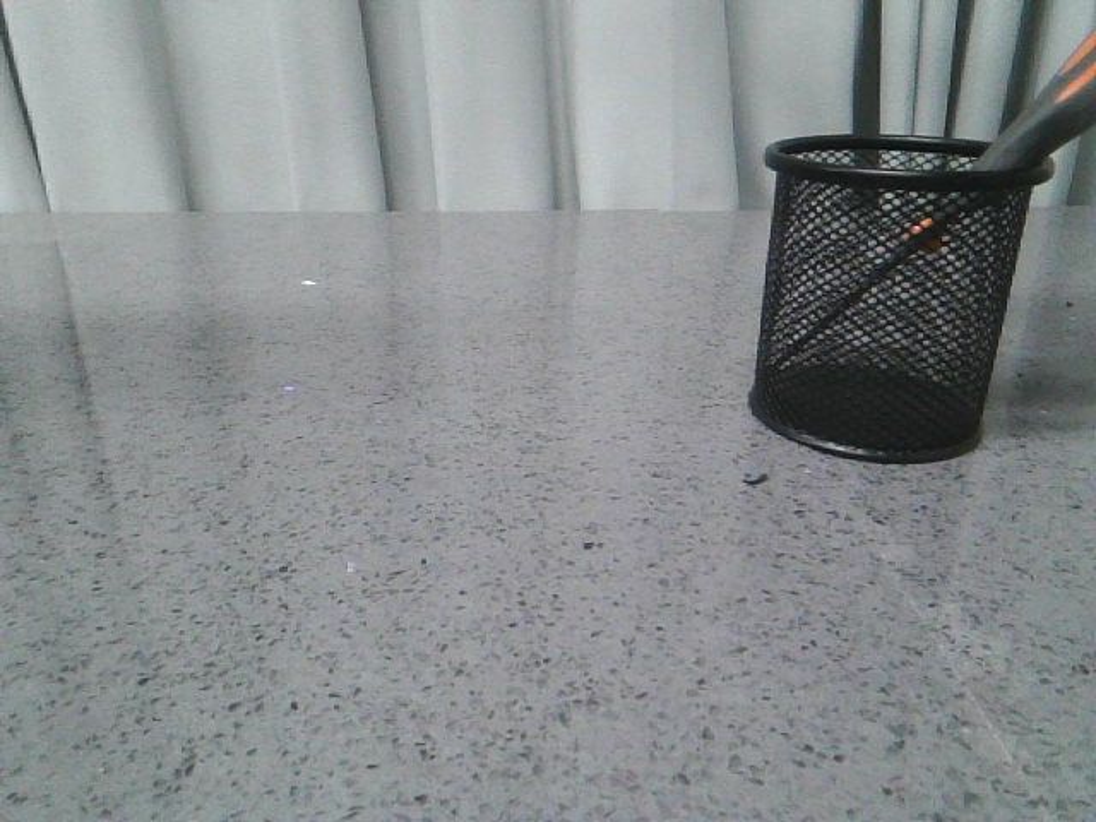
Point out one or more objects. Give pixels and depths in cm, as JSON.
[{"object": "grey curtain backdrop", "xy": [107, 105], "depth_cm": 63.7}]
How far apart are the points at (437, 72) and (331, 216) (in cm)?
13.9
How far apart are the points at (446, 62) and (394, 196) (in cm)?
12.8
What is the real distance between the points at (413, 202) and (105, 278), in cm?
25.8
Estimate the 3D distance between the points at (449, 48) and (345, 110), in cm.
9.3
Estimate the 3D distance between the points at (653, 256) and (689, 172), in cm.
7.0
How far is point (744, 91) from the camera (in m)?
0.692
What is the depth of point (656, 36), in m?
0.618
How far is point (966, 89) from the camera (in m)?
0.668
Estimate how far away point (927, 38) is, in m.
0.638
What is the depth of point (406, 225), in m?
0.721
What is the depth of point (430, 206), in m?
0.709
